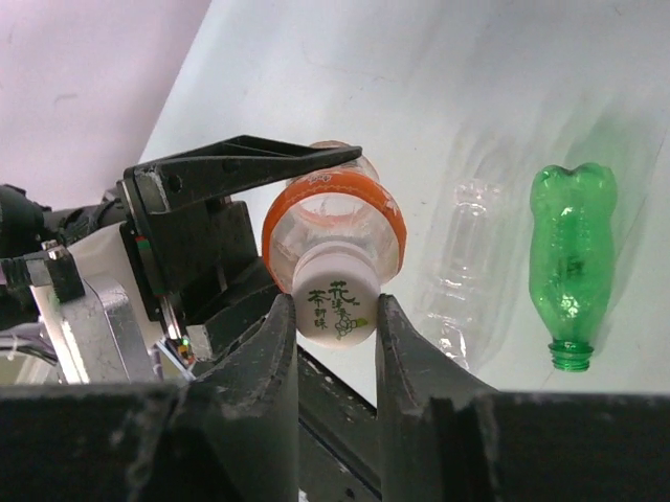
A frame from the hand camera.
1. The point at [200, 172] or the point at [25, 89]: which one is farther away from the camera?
The point at [25, 89] is more distant.
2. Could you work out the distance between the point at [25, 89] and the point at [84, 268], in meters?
roughly 0.603 m
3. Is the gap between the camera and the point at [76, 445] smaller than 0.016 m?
no
